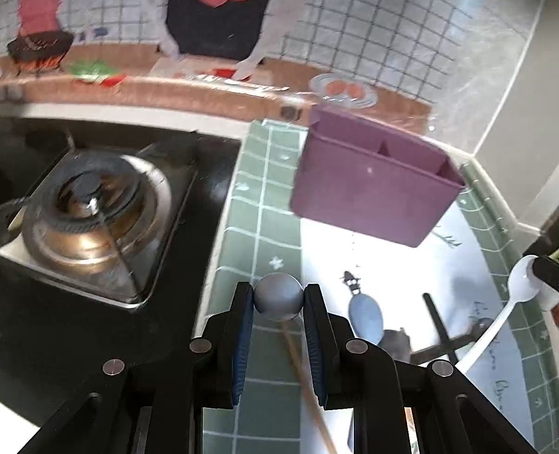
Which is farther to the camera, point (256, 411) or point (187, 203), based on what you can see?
point (187, 203)

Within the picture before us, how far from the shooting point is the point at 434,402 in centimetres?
5.1

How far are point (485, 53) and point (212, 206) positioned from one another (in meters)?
0.521

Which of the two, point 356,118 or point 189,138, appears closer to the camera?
point 356,118

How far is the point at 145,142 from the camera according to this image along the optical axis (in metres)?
0.363

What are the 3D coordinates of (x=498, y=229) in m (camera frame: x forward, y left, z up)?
(0.390, -0.377, -0.008)

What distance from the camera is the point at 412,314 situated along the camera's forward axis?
0.892ft

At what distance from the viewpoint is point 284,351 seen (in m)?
0.222

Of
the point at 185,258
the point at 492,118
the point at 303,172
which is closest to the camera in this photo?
the point at 185,258

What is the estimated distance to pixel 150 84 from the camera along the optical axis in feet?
1.357

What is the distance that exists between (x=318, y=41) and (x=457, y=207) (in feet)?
1.203

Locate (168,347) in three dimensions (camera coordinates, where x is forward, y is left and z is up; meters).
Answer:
(0.198, 0.086, -0.095)

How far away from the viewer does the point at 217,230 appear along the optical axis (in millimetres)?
290

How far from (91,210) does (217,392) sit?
244 mm

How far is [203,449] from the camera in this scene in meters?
0.152

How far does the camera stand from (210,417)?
0.559 feet

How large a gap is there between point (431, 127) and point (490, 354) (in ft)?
1.321

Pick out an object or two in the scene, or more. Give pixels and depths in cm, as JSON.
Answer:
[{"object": "metal utensil", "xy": [278, 297], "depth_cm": 11.0}, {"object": "gas stove", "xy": [89, 223], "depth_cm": 22.0}]
